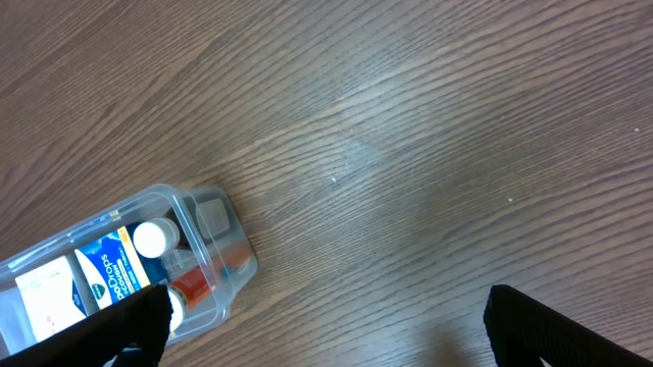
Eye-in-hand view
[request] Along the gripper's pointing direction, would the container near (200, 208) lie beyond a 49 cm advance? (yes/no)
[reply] No
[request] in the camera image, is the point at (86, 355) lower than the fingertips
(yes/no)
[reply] Yes.
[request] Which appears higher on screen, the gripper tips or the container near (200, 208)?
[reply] In the image, the container near (200, 208) appears higher than the gripper tips.
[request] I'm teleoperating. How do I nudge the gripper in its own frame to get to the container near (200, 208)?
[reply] It's 12 cm left, 8 cm down and 20 cm forward in the gripper's frame.
